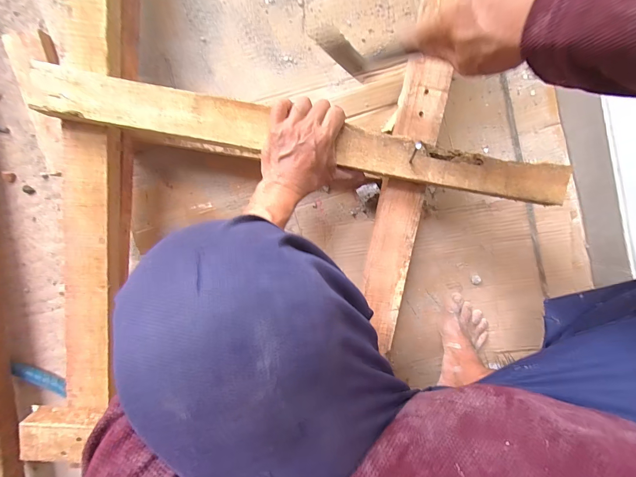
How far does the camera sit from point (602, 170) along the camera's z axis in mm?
503

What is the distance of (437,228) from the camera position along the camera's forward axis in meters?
0.564

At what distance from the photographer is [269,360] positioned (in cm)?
11.1

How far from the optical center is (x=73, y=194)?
0.415m

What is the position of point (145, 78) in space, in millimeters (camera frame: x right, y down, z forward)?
(-276, -256, 494)

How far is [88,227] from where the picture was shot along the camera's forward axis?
42.7 cm

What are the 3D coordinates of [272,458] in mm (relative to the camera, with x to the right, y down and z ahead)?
(-19, 91, 126)

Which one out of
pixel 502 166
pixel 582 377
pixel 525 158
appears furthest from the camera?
pixel 525 158

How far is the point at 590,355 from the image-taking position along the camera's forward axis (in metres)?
0.343

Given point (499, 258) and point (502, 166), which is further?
point (499, 258)

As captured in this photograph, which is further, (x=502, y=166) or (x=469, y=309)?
(x=469, y=309)

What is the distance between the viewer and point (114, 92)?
0.381 m

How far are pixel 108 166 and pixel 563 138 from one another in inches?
29.38

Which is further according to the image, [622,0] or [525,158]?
[525,158]

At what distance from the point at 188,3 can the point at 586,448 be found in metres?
0.694

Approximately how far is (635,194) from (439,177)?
333mm

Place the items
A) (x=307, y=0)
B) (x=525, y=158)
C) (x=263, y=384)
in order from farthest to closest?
(x=525, y=158) → (x=307, y=0) → (x=263, y=384)

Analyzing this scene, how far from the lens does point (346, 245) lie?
54.9cm

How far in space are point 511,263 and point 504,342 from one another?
15.7 cm

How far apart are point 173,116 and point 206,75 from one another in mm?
172

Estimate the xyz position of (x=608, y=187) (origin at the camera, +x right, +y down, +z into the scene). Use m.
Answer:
(0.475, -0.083, 0.502)

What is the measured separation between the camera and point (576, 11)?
0.185m

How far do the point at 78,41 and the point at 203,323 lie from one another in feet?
1.609
